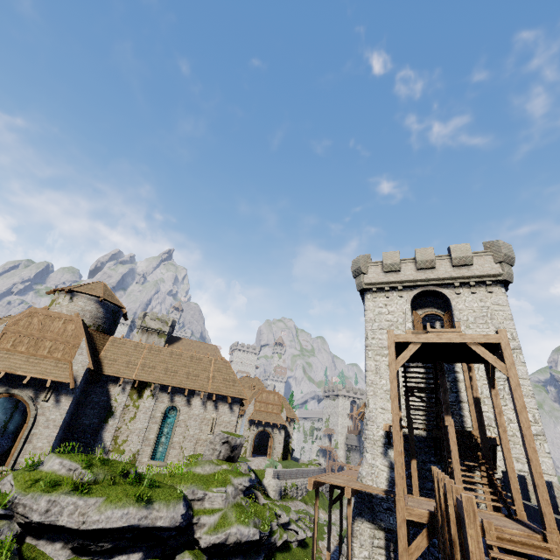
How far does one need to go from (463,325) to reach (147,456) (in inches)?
985

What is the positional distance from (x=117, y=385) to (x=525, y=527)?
23982 millimetres

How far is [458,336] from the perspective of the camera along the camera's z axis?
430 inches

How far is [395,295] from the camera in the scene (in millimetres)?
23078

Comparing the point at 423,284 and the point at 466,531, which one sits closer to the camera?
the point at 466,531

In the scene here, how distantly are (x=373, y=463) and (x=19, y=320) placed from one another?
24.9 metres

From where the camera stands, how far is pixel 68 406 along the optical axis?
1783 cm

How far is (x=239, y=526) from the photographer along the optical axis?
1563 centimetres

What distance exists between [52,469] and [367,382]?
18.8 meters

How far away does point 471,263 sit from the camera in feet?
69.7

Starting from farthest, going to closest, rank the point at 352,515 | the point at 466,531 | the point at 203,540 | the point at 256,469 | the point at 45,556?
the point at 256,469
the point at 352,515
the point at 203,540
the point at 45,556
the point at 466,531

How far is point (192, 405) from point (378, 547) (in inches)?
604

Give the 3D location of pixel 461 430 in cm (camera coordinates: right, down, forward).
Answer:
(1001, 832, 1544)

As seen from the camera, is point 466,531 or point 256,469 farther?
point 256,469

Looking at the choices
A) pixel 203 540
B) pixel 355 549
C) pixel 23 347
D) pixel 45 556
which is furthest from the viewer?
pixel 23 347

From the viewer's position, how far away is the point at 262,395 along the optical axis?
43.2 m

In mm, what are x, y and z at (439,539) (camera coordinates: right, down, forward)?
(4427, 7192, 7762)

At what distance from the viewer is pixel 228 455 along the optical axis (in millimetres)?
20031

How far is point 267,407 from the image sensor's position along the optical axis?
4284cm

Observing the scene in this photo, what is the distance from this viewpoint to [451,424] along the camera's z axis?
1202cm

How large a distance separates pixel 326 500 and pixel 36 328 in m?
39.6

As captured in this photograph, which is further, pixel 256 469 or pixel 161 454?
pixel 256 469

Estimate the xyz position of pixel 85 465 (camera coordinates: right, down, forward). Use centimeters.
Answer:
(-941, 894, 1353)
